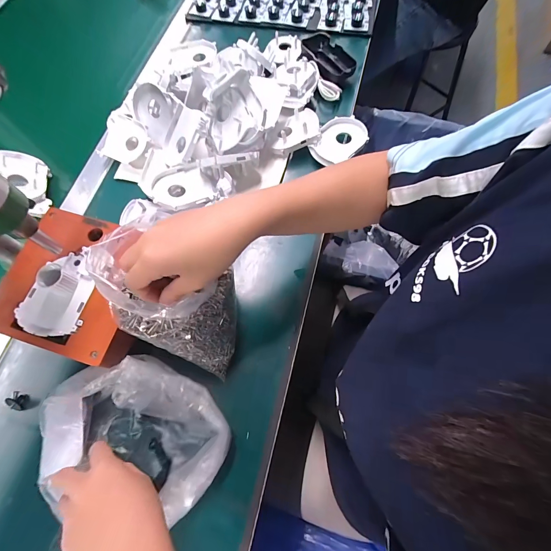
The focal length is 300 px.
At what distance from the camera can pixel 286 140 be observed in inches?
17.45

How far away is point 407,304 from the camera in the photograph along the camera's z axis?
0.239 meters

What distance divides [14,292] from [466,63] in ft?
5.236

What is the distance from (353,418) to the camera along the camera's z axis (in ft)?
0.833

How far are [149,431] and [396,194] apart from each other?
1.196 feet

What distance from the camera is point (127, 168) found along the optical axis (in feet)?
1.464

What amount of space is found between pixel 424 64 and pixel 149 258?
121.7 centimetres

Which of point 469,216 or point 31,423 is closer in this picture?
point 469,216

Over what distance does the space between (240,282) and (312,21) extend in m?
0.531

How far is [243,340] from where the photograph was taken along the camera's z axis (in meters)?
0.361

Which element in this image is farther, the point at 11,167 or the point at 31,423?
the point at 11,167

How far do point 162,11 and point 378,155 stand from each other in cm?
65.3

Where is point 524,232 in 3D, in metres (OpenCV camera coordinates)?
(0.155, -0.027, 0.188)

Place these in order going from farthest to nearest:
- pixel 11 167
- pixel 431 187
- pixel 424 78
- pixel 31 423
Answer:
pixel 424 78 > pixel 11 167 > pixel 31 423 > pixel 431 187

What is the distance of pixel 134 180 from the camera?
45.0 cm

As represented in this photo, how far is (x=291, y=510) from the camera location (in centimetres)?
47.1

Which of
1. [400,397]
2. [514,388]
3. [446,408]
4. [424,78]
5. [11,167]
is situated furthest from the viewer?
[424,78]

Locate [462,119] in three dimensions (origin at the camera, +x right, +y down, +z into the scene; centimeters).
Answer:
(83.3, -69.5, 135.6)

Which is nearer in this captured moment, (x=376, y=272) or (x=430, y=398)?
(x=430, y=398)

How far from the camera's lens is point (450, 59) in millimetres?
1031

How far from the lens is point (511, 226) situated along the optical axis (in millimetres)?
196

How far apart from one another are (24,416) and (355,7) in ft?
2.665

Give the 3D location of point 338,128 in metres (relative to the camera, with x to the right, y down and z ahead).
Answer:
(0.092, -0.217, 0.446)
